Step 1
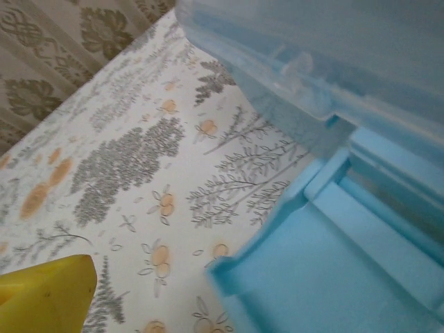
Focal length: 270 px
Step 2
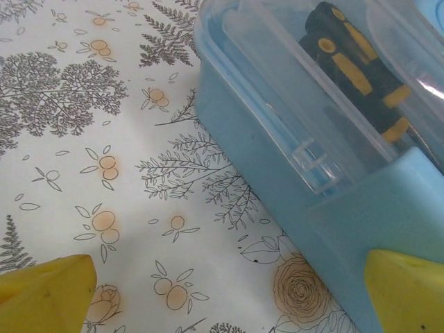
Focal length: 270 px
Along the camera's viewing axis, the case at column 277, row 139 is 125 millimetres out.
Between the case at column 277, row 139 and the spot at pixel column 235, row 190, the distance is 68 millimetres.
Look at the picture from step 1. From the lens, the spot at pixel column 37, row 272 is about 78 millimetres away.
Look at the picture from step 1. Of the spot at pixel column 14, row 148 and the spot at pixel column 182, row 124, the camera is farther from the spot at pixel column 14, row 148.
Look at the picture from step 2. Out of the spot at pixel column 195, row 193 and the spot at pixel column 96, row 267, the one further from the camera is the spot at pixel column 195, row 193.
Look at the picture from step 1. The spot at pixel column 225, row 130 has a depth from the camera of 189 millimetres.
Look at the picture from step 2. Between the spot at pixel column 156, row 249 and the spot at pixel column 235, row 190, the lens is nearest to the spot at pixel column 156, row 249.
